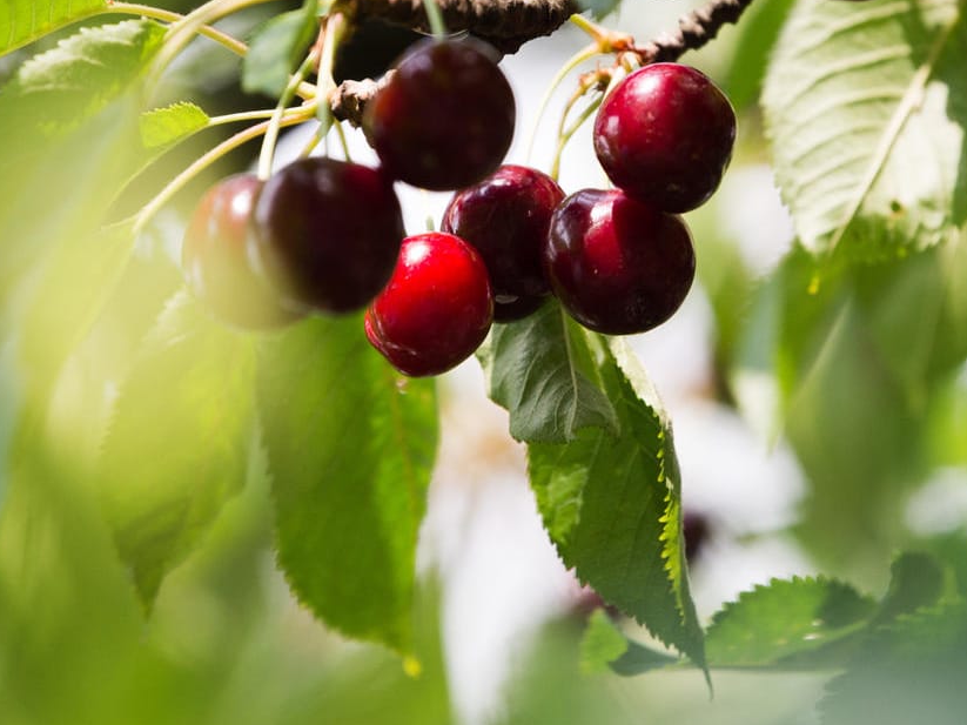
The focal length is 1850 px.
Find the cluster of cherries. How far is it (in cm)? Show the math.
Position in the image: (490, 202)
Edges: (183, 256), (733, 134)
Span in pixels = √((733 − 183)² + (256 − 134)²) = 563 px
Physical span ≈ 8.1 cm
Depth = focal length × physical span / span in pixels = 1850 × 8.1 / 563 = 26.6 cm
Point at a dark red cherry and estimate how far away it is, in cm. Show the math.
Position in the image: (442, 114)
Edges: (397, 180), (488, 46)
Span in pixels = √((488 − 397)² + (180 − 46)²) = 162 px
Physical span ≈ 2.1 cm
Depth = focal length × physical span / span in pixels = 1850 × 2.1 / 162 = 24.0 cm
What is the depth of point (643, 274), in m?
0.265
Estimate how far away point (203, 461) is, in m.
0.302
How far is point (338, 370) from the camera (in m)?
0.307
